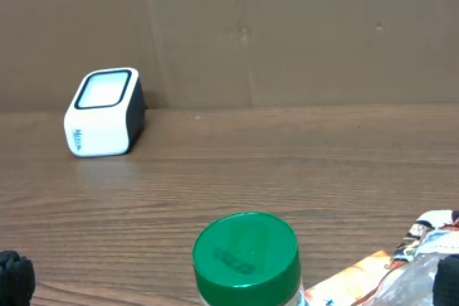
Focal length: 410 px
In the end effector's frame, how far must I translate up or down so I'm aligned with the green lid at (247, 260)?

down: 10.2 cm

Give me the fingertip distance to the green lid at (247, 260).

roughly 15.4 cm

